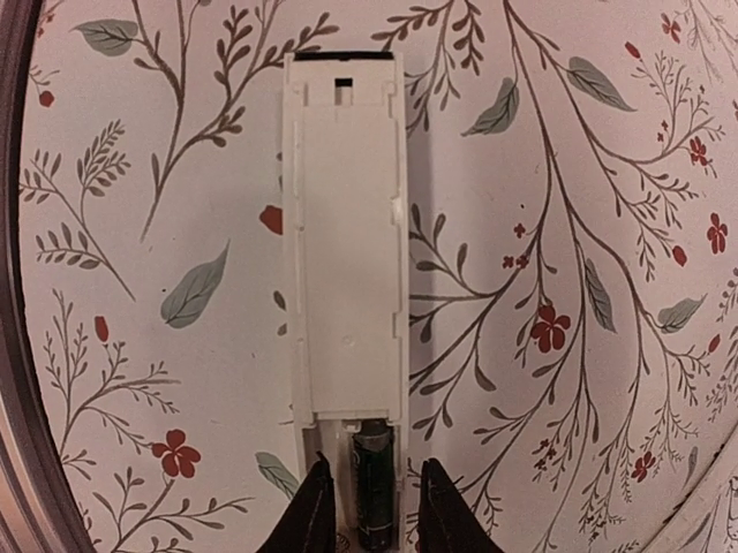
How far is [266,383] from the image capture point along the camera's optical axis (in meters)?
0.113

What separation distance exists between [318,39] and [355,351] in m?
0.093

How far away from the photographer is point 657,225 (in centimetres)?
11.9

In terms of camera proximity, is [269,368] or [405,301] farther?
[269,368]

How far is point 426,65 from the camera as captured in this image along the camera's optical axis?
0.357 ft

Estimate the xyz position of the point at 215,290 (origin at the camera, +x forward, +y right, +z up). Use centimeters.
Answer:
(11.0, -4.6, -0.5)

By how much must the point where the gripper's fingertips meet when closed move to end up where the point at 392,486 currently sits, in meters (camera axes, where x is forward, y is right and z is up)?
(0.003, 0.005, -0.006)

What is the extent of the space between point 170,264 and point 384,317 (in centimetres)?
6.7

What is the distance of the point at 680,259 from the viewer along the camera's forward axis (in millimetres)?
121

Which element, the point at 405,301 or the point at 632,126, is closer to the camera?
the point at 405,301

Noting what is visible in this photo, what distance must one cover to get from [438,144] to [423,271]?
1.49 inches

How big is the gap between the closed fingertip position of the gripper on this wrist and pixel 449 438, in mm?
34

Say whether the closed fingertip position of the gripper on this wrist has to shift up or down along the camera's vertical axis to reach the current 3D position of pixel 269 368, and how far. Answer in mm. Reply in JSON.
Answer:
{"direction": "up", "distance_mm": 24}

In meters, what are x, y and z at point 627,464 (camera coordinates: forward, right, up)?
(0.126, 0.106, -0.079)

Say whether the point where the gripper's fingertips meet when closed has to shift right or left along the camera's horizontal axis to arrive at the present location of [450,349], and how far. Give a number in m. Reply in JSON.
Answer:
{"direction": "right", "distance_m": 0.023}

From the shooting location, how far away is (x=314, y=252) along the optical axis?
0.287ft

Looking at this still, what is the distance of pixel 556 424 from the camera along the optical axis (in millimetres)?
121

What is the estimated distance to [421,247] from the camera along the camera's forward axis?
0.371ft

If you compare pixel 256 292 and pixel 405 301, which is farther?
pixel 256 292

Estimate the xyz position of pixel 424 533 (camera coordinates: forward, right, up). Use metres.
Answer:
(0.084, 0.014, -0.066)

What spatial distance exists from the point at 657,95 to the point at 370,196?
0.422 feet

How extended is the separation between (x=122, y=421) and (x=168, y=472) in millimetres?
24

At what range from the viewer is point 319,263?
0.088m

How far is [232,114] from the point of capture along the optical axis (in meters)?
0.106
